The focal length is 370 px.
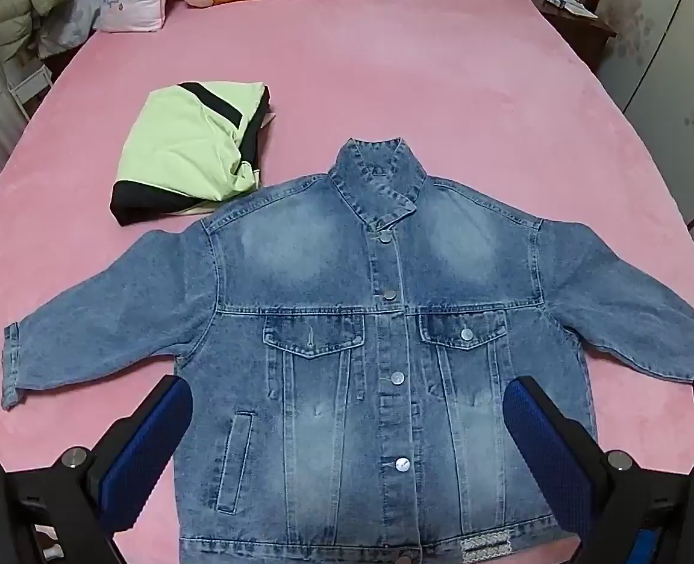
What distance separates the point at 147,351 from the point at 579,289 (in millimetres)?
648

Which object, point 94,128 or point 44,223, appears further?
point 94,128

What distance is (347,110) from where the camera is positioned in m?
0.704

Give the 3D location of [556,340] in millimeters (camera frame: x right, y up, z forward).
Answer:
(303, -85, 473)

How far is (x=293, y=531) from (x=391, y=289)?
341 millimetres

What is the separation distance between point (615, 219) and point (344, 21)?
0.903m

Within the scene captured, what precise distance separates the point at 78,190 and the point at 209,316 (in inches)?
18.45

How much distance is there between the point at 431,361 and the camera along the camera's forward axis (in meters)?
0.470

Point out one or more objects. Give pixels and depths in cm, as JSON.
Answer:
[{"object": "nightstand", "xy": [582, 38], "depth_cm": 129.8}, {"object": "blue denim jacket", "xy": [376, 348], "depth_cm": 47.3}, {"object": "pink bed", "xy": [406, 65], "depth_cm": 79.6}]

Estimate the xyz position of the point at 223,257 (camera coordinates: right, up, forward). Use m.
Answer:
(-0.183, 0.036, 0.533)

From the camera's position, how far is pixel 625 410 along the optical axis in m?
0.422

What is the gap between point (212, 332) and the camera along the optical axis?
18.58 inches

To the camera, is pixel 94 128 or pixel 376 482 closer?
pixel 376 482

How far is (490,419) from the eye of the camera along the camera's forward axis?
42.4cm

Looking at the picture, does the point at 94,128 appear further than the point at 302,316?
Yes

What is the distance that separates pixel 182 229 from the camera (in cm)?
56.7

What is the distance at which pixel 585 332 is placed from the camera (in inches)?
17.93

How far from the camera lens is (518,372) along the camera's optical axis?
459mm
